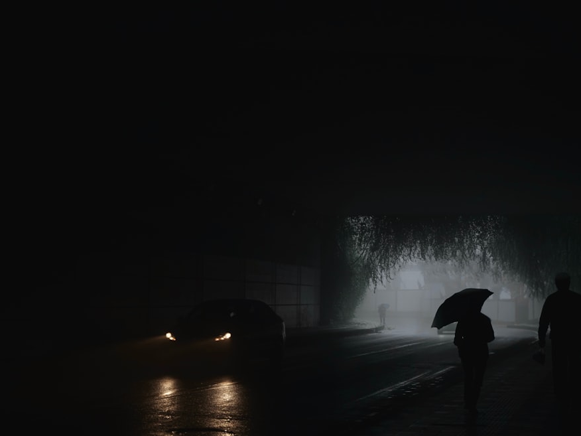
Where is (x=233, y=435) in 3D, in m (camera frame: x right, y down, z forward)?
(-0.64, 2.43, 10.17)

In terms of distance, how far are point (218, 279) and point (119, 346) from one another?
9.27m

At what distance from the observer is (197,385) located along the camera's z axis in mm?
16197

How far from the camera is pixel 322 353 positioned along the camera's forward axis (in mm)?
26468

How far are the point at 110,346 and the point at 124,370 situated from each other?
486 centimetres

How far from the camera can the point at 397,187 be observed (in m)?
31.9

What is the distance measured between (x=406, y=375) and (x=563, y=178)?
14027 millimetres

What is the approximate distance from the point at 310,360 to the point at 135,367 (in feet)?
16.1

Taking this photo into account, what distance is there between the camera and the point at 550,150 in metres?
24.7

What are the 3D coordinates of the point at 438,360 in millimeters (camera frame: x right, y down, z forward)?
(3793, 3666, 23430)

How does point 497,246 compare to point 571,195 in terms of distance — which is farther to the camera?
point 497,246

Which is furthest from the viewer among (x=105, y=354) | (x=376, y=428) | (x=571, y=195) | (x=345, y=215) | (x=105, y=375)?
(x=345, y=215)

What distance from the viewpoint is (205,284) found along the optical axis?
3234 centimetres

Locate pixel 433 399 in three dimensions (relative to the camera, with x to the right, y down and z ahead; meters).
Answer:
(2.17, 2.75, 13.83)

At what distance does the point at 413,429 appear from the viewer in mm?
10560

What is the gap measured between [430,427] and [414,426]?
227 mm

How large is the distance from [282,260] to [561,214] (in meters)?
13.2

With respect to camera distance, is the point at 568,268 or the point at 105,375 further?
the point at 568,268

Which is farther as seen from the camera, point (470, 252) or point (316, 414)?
point (470, 252)

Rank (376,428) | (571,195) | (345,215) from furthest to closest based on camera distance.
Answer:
(345,215) > (571,195) > (376,428)

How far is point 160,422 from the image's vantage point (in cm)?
1114

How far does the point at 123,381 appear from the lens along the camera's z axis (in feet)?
56.0

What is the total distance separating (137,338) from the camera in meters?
27.1
